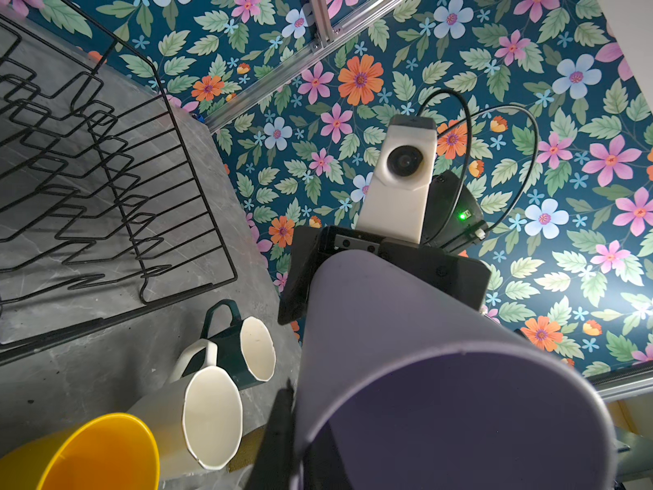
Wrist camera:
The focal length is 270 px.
From the lens, the surface at x=42, y=138 is about 0.297 meters away.
From the lens, the surface at x=74, y=138 is about 0.338 meters away.
From the lens, the surface at x=461, y=207 is about 0.271 meters away.
From the lens, the surface at x=610, y=464 is about 0.075 meters away.
